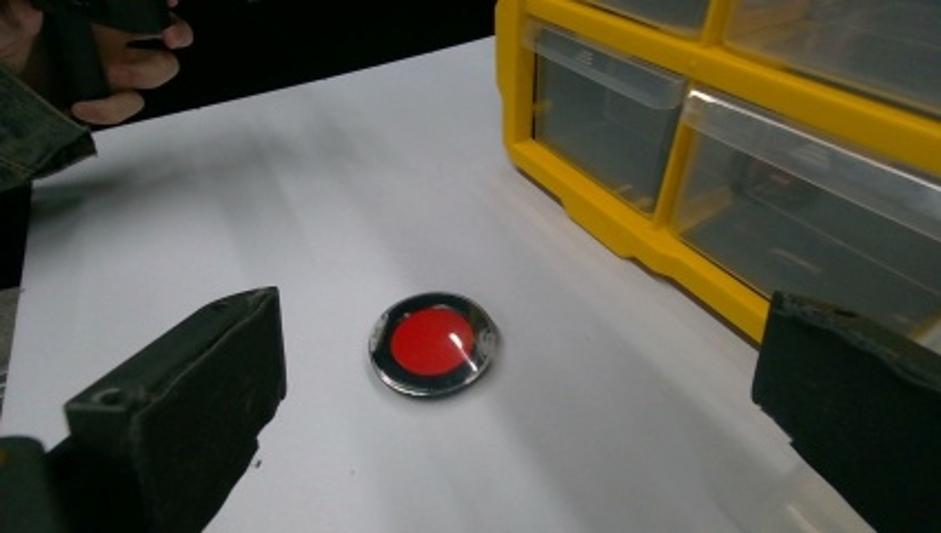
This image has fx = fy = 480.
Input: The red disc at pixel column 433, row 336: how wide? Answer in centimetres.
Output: roughly 4.1 cm
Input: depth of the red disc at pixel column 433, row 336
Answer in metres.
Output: roughly 0.239 m
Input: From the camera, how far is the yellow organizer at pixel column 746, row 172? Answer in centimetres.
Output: roughly 21.1 cm
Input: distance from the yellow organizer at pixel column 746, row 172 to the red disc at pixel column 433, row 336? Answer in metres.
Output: roughly 0.161 m
